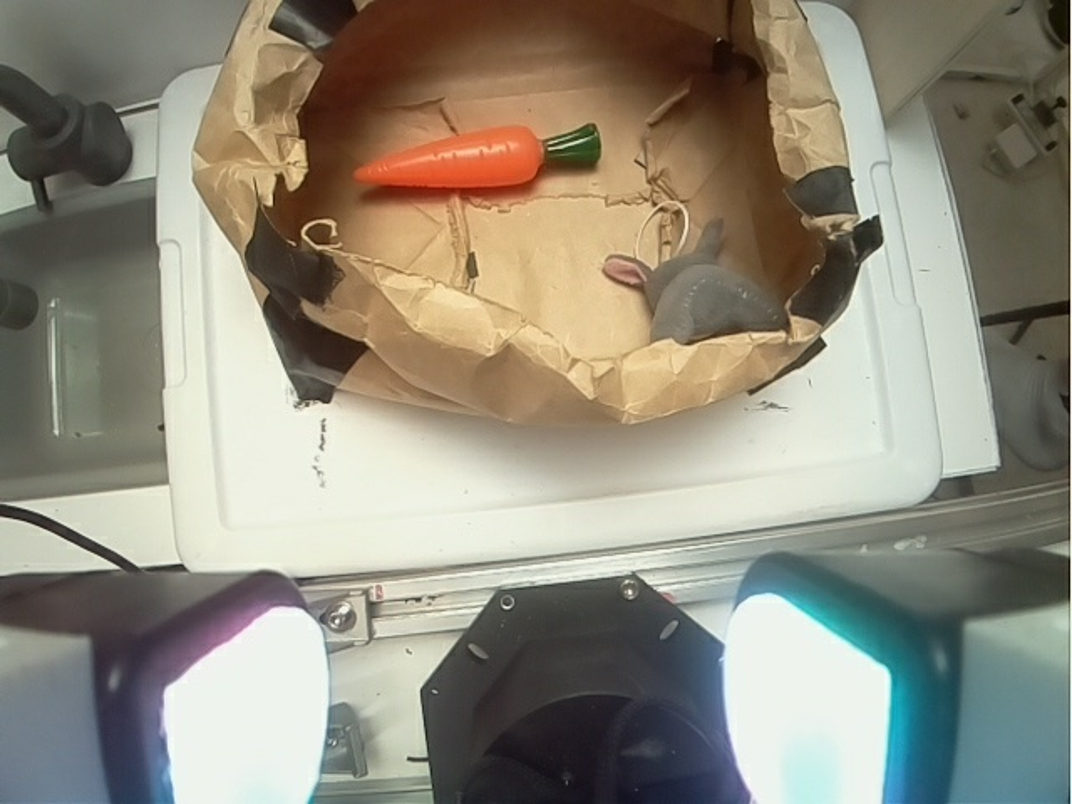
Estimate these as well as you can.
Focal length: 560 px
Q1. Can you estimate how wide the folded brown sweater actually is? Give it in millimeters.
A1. I can't find the folded brown sweater in this picture.

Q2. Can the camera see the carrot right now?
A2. Yep.

